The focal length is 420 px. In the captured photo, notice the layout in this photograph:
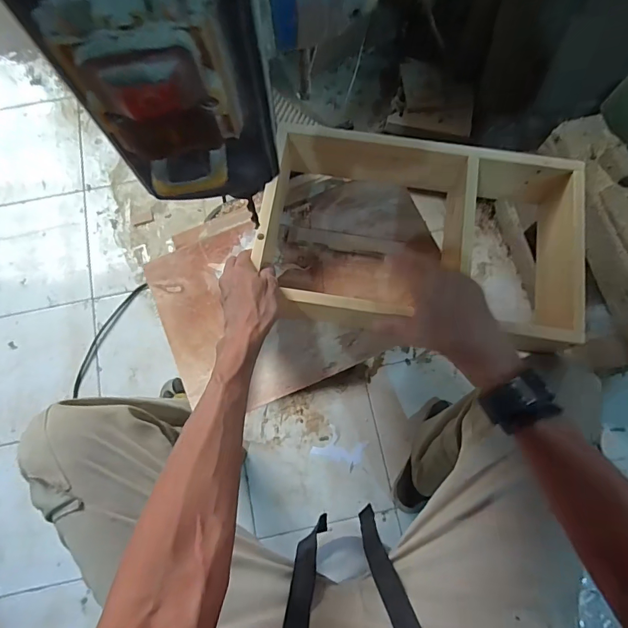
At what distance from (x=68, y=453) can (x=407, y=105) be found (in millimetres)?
1030

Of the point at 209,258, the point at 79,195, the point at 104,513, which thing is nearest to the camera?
the point at 104,513

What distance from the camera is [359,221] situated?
593mm

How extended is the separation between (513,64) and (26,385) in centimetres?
134.4

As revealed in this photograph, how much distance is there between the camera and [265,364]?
0.546 meters

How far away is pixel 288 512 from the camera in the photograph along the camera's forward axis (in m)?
0.863

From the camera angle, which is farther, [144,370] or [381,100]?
[381,100]

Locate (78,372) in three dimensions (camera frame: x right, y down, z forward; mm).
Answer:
(-540, 133, 956)

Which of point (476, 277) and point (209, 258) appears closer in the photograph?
point (209, 258)

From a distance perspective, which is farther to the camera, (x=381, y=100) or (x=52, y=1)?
(x=381, y=100)

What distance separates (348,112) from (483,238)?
0.495 meters

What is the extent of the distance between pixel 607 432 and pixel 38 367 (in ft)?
4.204

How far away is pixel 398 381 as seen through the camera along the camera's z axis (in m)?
0.940

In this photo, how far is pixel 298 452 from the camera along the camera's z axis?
35.52 inches

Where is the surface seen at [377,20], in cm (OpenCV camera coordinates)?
(17.6, -80.9, 114.6)

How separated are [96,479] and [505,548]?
0.432m

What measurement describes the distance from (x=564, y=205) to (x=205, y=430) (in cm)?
49.8

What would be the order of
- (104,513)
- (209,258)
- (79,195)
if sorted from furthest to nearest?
(79,195), (209,258), (104,513)

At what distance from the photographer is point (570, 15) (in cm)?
89.6

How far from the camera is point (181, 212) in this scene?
104.1 cm

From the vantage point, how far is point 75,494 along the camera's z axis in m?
0.408

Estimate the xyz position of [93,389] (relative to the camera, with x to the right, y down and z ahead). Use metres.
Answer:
(-0.500, 0.171, 0.946)

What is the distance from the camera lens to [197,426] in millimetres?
351
